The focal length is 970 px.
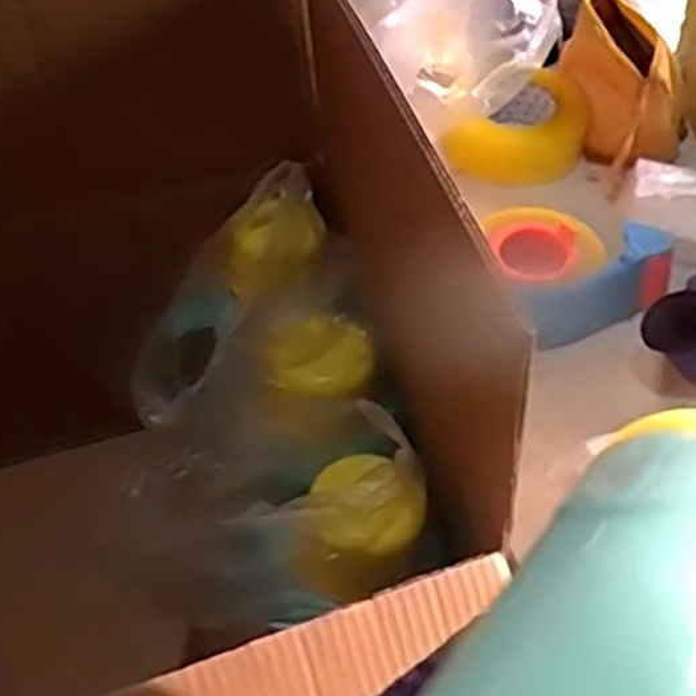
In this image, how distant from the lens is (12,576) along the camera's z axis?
3.304 ft

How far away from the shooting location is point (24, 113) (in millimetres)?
774

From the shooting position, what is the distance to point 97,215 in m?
0.853

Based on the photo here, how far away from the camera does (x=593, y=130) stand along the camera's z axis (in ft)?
2.884

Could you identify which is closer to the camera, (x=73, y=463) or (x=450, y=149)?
(x=450, y=149)

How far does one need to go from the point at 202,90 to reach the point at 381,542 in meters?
0.395

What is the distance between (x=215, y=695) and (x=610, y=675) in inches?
12.37

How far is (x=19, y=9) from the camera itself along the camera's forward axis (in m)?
0.686

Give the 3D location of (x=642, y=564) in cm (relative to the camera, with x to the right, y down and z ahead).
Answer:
(10.6, 7.8, 34.3)

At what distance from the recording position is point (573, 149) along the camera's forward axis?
0.891 meters

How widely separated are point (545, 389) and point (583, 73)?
330 mm

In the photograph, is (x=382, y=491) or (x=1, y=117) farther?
(x=1, y=117)

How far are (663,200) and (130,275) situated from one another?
0.480 meters

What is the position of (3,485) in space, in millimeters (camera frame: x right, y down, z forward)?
(-343, 137, 1011)

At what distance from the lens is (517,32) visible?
2.920 feet

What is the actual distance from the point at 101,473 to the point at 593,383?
1.749 feet

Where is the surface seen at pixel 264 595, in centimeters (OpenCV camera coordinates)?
(-5.5, 16.6, 66.3)

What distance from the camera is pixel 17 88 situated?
2.467 feet

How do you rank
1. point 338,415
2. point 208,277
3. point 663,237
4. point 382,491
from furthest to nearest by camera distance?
1. point 208,277
2. point 663,237
3. point 338,415
4. point 382,491

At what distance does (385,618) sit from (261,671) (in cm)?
7.6

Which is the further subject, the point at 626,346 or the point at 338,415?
the point at 626,346

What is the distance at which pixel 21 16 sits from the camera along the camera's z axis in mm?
692

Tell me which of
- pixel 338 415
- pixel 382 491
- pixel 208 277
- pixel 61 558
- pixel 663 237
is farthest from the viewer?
pixel 61 558
